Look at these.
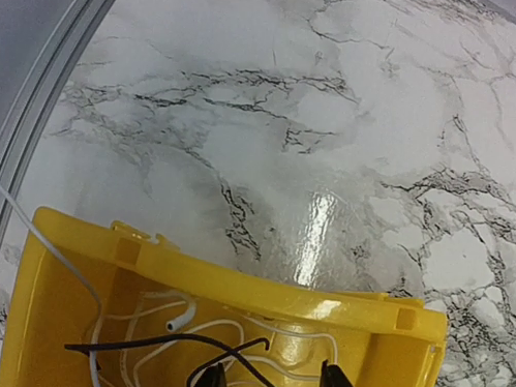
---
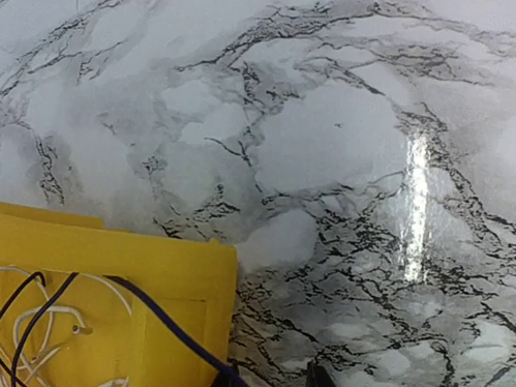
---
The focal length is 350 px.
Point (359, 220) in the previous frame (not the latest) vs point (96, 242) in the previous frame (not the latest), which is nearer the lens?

point (96, 242) in the previous frame (not the latest)

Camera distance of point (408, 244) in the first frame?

188 millimetres

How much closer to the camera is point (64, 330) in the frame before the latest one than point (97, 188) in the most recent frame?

30 millimetres

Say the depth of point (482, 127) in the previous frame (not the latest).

212 millimetres

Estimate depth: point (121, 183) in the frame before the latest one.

177 millimetres

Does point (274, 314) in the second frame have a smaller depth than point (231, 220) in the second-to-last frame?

yes

